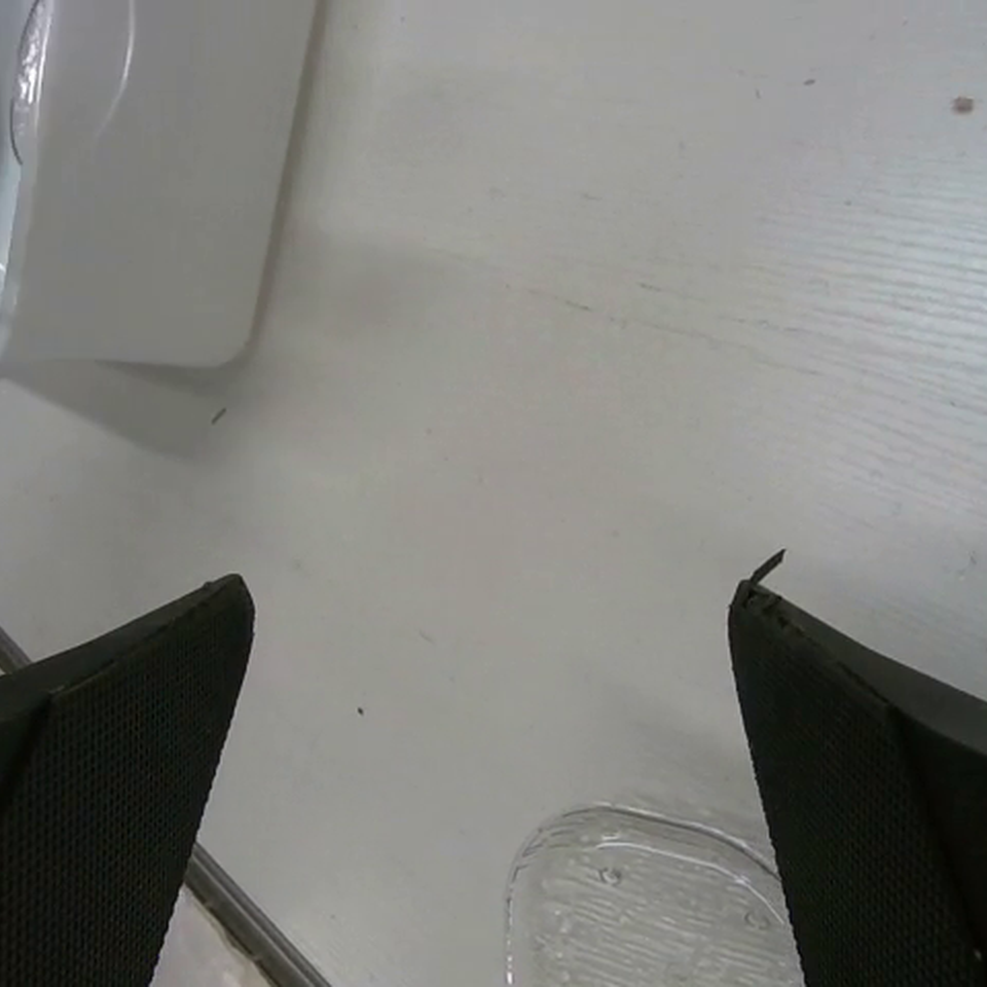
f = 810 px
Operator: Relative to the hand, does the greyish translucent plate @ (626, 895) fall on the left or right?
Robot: Right
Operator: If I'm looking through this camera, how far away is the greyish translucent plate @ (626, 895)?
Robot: 0.333 metres
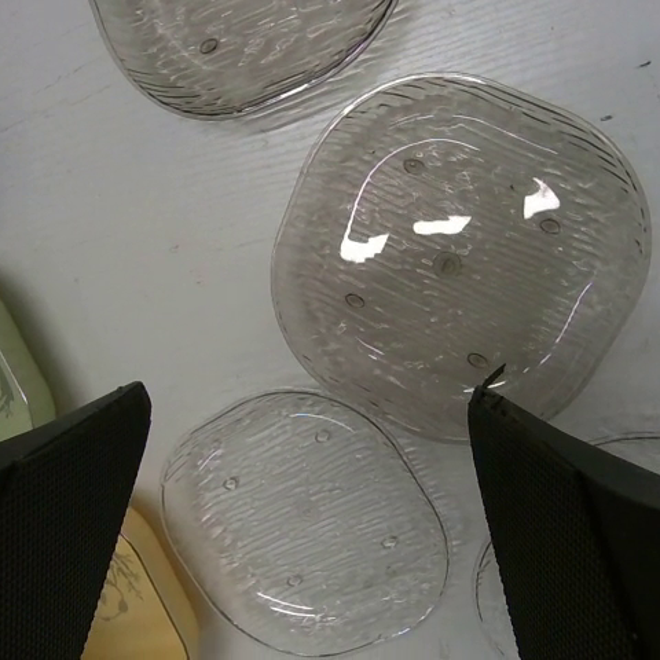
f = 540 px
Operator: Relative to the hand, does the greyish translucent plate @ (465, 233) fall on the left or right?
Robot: Right
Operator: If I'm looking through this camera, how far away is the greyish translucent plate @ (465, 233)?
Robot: 0.233 metres
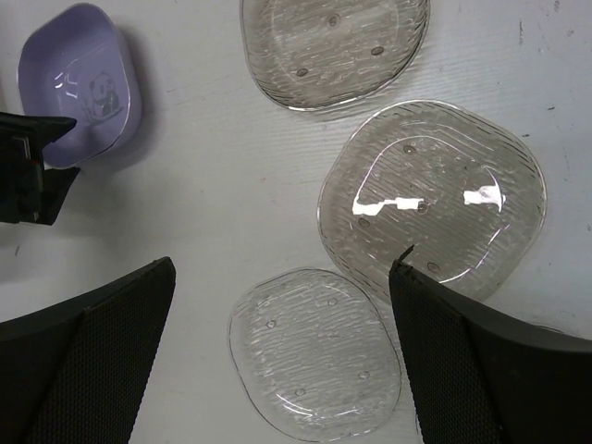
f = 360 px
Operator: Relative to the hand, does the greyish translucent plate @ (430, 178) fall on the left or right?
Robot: Right
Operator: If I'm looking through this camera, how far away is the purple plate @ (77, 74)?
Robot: 0.385 metres
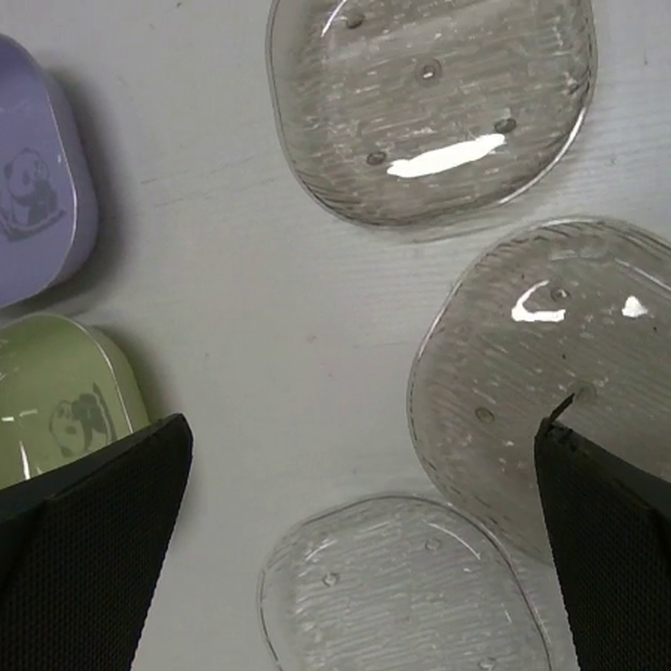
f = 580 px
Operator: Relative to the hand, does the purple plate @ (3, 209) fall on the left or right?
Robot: Left
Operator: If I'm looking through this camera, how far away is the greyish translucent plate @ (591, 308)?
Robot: 0.258 metres
